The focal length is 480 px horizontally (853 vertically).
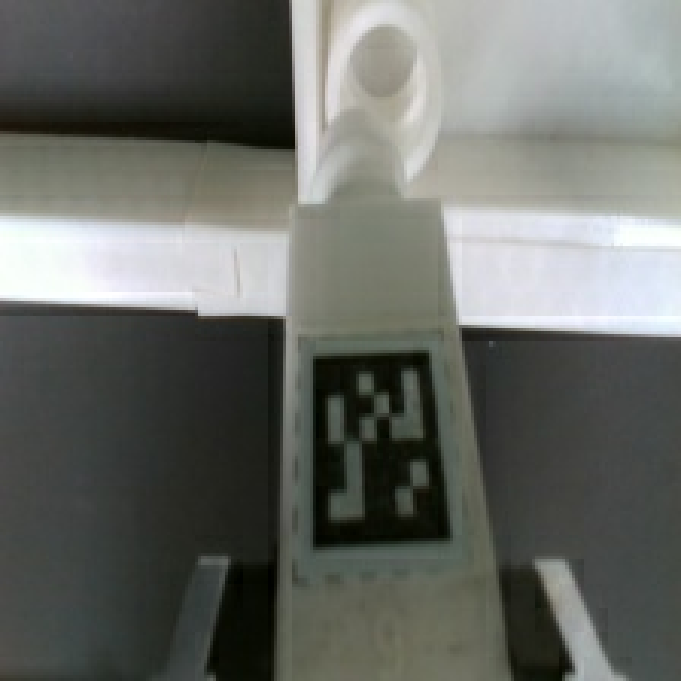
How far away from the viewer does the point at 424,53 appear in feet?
0.423

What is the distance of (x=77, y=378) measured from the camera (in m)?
0.224

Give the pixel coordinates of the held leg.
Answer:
(372,396)

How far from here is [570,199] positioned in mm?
149

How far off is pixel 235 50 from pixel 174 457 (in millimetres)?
130

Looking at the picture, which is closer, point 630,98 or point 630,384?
point 630,98

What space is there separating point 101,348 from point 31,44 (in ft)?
0.260

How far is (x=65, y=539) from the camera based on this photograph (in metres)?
0.272

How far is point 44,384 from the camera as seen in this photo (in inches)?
8.90

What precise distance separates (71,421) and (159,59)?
12.6 centimetres

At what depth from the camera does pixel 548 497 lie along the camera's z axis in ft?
0.797

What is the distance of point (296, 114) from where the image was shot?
13.5 cm

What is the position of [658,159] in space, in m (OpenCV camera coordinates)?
(0.103, -0.033, 0.159)

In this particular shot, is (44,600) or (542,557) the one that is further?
(44,600)

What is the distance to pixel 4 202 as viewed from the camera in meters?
0.157

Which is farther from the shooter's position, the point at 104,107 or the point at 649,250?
the point at 104,107

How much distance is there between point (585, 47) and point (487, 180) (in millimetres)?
39

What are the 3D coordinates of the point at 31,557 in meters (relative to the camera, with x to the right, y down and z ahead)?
(-0.183, 0.073, 0.280)
